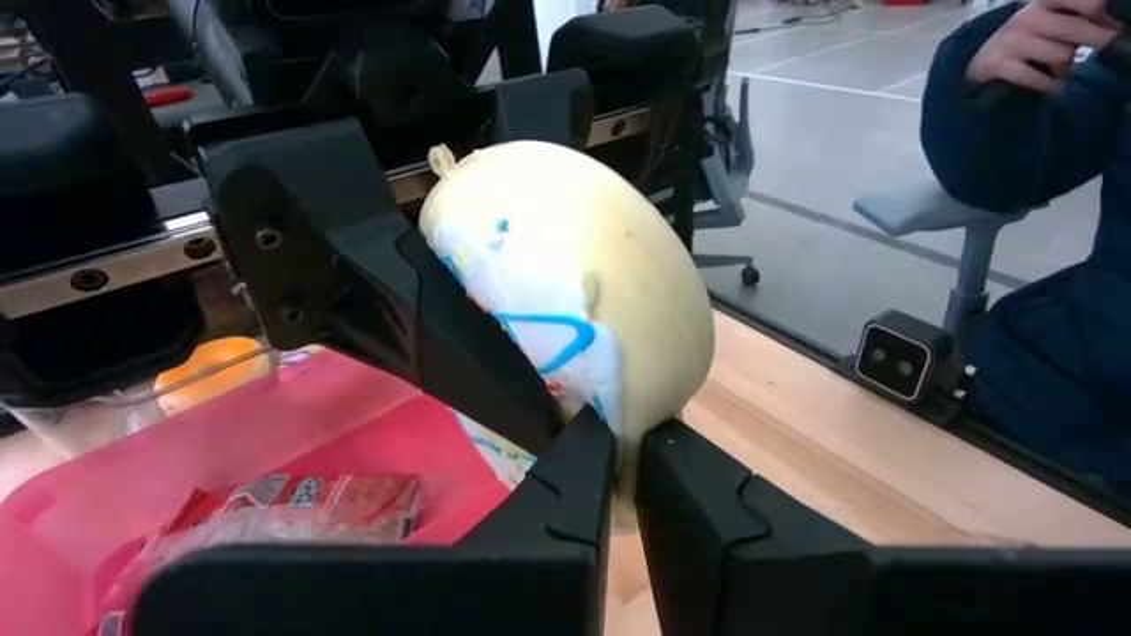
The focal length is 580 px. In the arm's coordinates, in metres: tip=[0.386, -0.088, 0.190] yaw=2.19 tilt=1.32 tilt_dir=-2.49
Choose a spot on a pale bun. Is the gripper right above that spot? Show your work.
Pale bun: at (575, 292)
Spot straight below the gripper: (623, 423)
Gap right in the image ≈ -0.005 m
Gap up in the image ≈ -0.004 m
Image right, in the arm's axes = (cos(yaw), sin(yaw)) = (cos(2.19), sin(2.19)) = (-0.580, 0.814)
Image up, in the arm's axes = (-sin(yaw), cos(yaw)) = (-0.814, -0.580)
Move = gap right × image right + gap up × image up = -0.005 × (-0.580, 0.814) + (-0.004) × (-0.814, -0.580) = (0.006, -0.002) m
Goal = tip + move = (0.386, -0.088) + (0.006, -0.002) = (0.392, -0.090) m
Distance to move = √(0.006² + (-0.002)²) = 0.006 m
Lined up (within 0.02 m)? 0.006 < 0.02, so yes
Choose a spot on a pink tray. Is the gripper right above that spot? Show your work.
Pink tray: at (195, 435)
Spot straight below the gripper: (623, 423)
Gap right in the image ≈ -0.268 m
Gap up in the image ≈ 0.176 m, after correcting for the viewing angle (in raw pixels, the point is below the landing spot)
Image right, in the arm's axes = (cos(yaw), sin(yaw)) = (cos(2.19), sin(2.19)) = (-0.580, 0.814)
Image up, in the arm's axes = (-sin(yaw), cos(yaw)) = (-0.814, -0.580)
Move = gap right × image right + gap up × image up = -0.268 × (-0.580, 0.814) + 0.176 × (-0.814, -0.580) = (0.012, -0.320) m
Goal = tip + move = (0.386, -0.088) + (0.012, -0.320) = (0.398, -0.408) m
Distance to move = √(0.012² + (-0.320)²) = 0.320 m
Lined up (within 0.02 m)? 0.320 ≥ 0.02, so no
